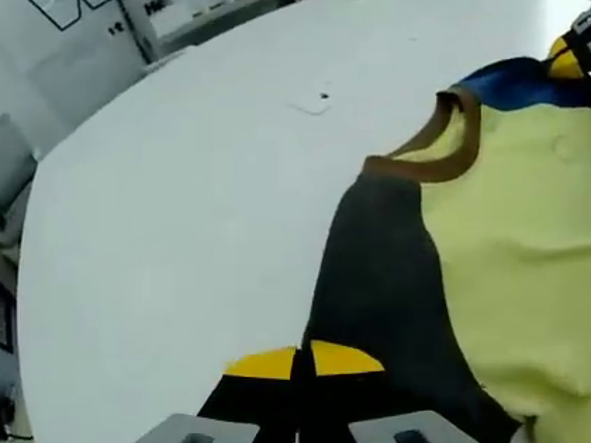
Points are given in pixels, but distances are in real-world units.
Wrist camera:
What distance is there between pixel 140,156 and pixel 148,269?
8.0 in

Estimate depth: pixel 140,156.
14.5 in

Check whether the distance from the camera to pixel 355,301 is below 20 in. Yes or no?
yes

Work out how far pixel 355,301 is from pixel 293,259.
2.4 in

Is pixel 231,373 farther from the camera than pixel 148,269, or is it the other way around?
pixel 148,269

how far away is pixel 372,227 from pixel 522,128
7.3 in

In this picture, how far from the camera is pixel 372,227?
7.3 in

Find the depth of pixel 522,128.
8.2 in

